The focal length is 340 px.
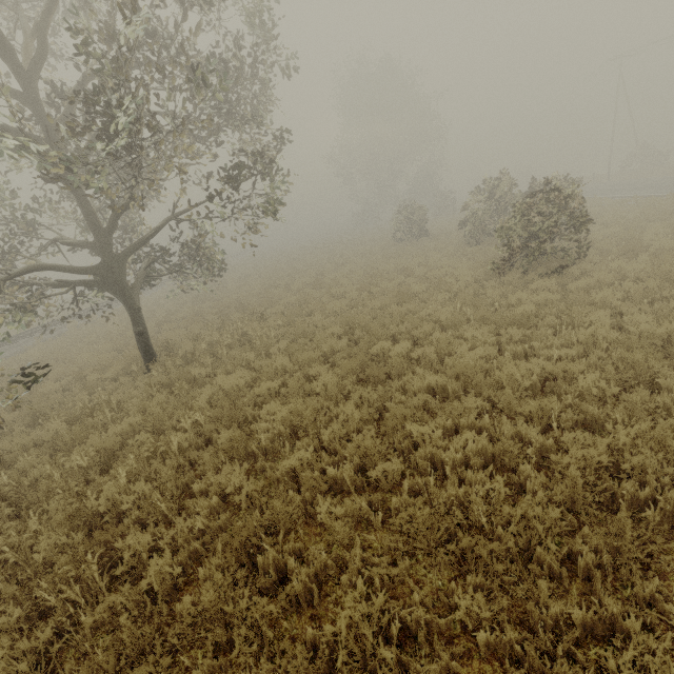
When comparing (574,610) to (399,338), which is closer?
(574,610)

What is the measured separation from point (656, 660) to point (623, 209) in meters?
23.2

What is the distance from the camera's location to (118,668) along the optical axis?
3027mm

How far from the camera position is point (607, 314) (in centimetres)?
743

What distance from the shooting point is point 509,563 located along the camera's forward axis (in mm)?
3434

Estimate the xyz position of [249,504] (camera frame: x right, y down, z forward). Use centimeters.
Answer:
(-123, 236, 473)

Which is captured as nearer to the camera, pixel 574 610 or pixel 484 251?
pixel 574 610

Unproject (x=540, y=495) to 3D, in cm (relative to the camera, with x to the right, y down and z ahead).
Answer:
(214, 166, 353)

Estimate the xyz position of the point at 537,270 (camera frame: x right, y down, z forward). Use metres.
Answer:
(6.53, -2.18, 10.96)

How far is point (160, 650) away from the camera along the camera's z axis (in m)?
3.25

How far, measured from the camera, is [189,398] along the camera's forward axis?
831 centimetres

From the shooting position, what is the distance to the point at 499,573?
10.9ft

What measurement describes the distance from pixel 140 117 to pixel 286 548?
7837 mm

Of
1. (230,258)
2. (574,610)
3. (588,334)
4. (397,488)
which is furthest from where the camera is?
(230,258)

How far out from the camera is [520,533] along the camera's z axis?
356 cm

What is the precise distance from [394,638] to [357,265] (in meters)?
19.6

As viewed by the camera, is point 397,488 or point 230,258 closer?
point 397,488

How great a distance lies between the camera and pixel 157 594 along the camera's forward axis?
4102 millimetres

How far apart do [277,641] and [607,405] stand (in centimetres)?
542

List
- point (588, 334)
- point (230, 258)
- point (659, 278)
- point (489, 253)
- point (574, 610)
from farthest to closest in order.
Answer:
point (230, 258) > point (489, 253) > point (659, 278) > point (588, 334) > point (574, 610)

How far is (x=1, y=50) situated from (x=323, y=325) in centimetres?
1062
